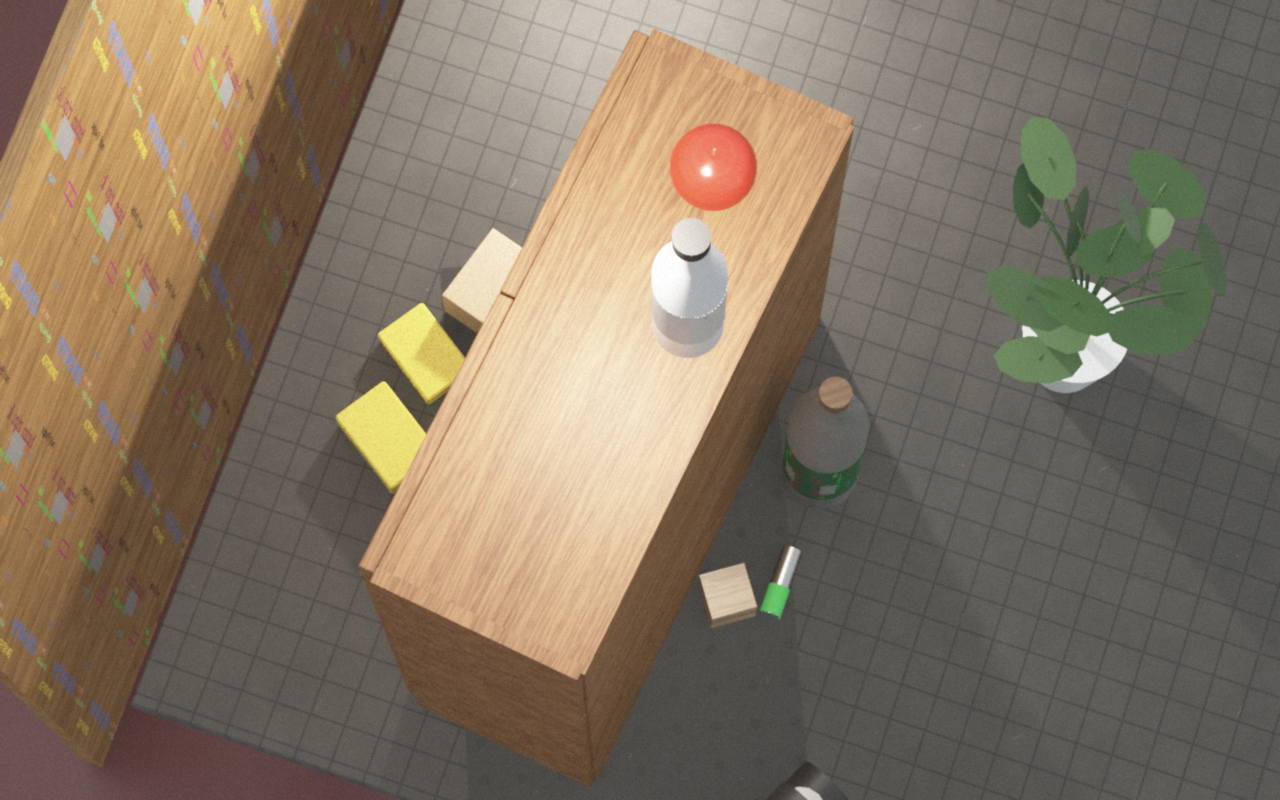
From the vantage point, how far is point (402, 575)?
2.662 meters

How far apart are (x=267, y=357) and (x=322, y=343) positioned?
5.7 centimetres

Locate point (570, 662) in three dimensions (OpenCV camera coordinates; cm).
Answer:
(-5.6, 21.1, 264.2)

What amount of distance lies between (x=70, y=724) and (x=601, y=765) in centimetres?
72.6

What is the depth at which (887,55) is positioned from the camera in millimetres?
3394

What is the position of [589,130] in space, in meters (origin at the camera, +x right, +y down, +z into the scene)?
(-0.043, -0.227, 2.762)

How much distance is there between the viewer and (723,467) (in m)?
3.008

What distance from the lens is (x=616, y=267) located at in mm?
2730

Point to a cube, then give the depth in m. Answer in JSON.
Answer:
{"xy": [727, 595], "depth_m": 3.197}

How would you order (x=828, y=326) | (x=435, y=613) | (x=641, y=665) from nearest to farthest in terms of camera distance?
1. (x=435, y=613)
2. (x=641, y=665)
3. (x=828, y=326)

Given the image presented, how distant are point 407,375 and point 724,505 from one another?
35.0 centimetres

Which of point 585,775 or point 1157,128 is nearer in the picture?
point 585,775

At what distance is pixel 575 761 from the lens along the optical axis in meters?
3.075

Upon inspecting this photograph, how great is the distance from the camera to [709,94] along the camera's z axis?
2.770 meters

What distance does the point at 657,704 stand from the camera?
3215 millimetres

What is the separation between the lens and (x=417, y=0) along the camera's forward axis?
3.411m

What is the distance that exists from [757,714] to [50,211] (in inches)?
33.70
